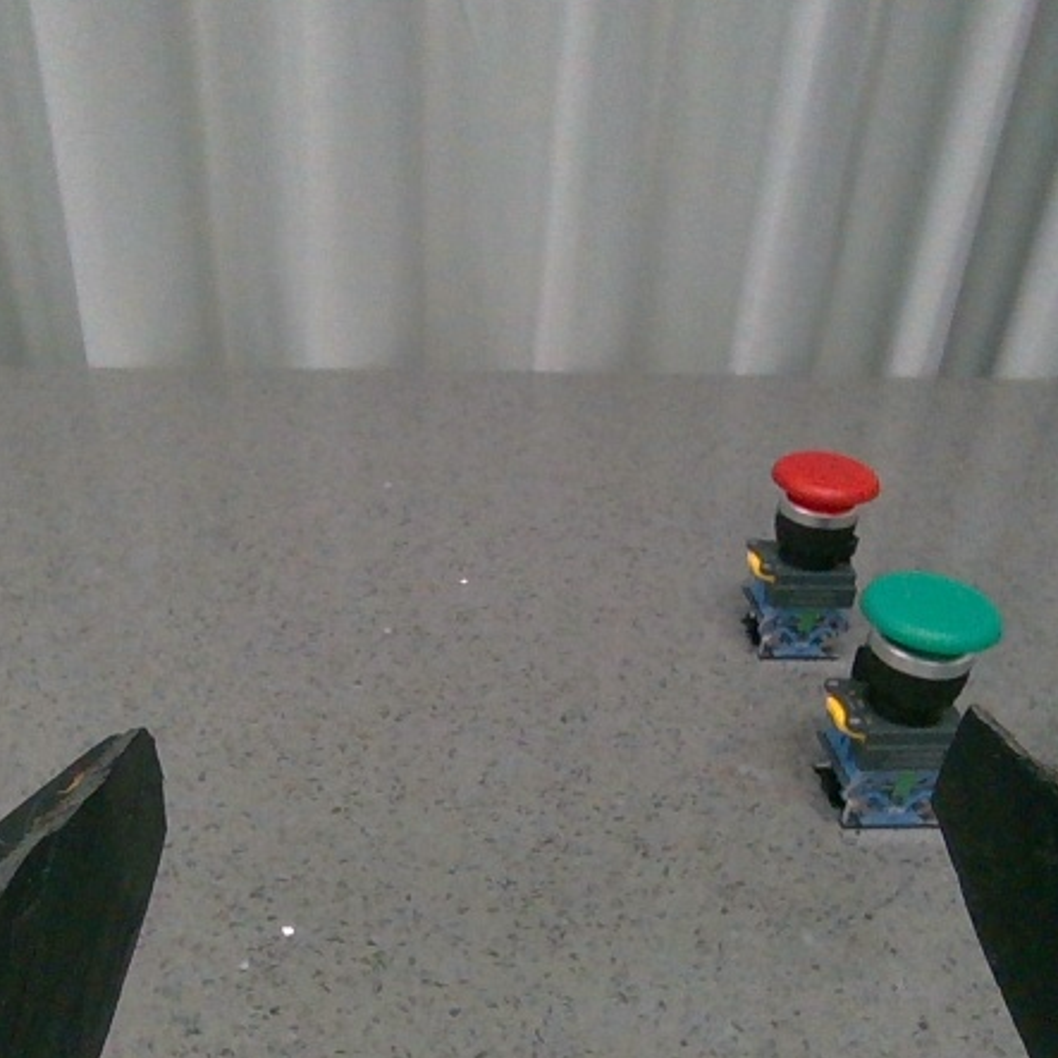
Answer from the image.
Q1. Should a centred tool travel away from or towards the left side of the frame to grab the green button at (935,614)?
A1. Away from.

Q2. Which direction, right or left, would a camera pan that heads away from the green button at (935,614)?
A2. Left.

